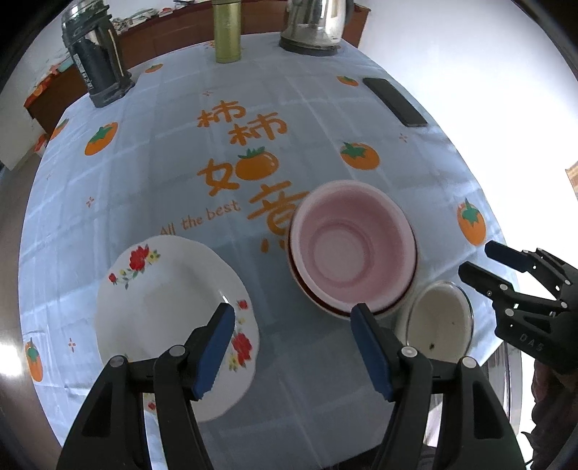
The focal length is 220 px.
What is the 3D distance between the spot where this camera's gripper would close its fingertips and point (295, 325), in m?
0.099

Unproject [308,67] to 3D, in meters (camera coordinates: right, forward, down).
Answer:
(0.038, 0.371, -0.402)

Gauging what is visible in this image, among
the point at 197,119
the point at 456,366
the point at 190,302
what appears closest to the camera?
the point at 456,366

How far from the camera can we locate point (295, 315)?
0.222 m

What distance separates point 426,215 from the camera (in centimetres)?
27.6

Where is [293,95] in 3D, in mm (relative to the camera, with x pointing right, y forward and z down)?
(4, 327, -271)

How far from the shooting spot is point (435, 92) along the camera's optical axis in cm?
41.8

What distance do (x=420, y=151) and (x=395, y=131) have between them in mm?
58

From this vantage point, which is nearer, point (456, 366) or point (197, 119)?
point (456, 366)

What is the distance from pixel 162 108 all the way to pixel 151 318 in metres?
0.363

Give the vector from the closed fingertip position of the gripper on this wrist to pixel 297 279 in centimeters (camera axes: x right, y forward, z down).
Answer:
(0.5, 4.1, -1.1)

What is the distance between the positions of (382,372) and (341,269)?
161 mm

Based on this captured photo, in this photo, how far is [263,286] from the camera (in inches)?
8.96

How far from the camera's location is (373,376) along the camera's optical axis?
76 mm

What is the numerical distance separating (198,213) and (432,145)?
42.2 centimetres

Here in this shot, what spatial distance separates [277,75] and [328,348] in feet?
1.572

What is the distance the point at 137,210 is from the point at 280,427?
0.315 metres

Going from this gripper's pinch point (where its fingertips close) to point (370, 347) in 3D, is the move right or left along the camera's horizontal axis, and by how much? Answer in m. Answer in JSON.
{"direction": "right", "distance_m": 0.034}

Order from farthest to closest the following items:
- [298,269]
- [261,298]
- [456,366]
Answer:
[261,298] → [298,269] → [456,366]

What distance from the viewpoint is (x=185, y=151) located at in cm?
27.1

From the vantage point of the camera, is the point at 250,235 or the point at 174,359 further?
the point at 250,235

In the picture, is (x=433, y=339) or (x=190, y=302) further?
(x=433, y=339)

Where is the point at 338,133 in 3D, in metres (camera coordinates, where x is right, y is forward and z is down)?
(0.072, 0.305, -0.179)

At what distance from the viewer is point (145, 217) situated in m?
0.238

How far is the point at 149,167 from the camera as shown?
259 millimetres

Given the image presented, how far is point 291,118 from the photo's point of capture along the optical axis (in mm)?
306

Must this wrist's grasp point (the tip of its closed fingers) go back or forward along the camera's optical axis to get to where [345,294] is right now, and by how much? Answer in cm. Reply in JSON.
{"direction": "forward", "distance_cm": 7.4}
